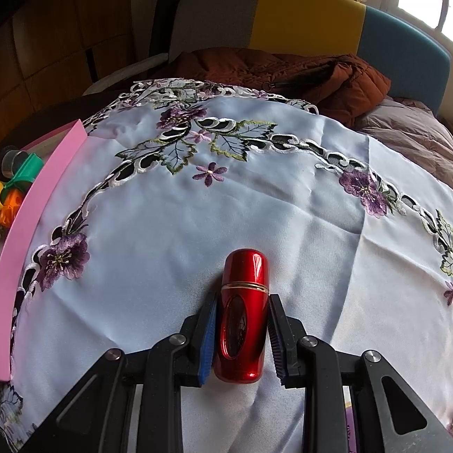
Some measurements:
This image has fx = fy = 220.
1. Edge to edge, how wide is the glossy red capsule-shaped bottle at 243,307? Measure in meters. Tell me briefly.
About 0.024 m.
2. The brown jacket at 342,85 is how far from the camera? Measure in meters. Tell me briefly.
About 0.346 m from the camera.
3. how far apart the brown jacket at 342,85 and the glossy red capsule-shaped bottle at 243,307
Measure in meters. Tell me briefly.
Around 0.513 m.
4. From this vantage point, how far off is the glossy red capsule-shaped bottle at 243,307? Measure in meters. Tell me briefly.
The camera is 0.102 m from the glossy red capsule-shaped bottle at 243,307.
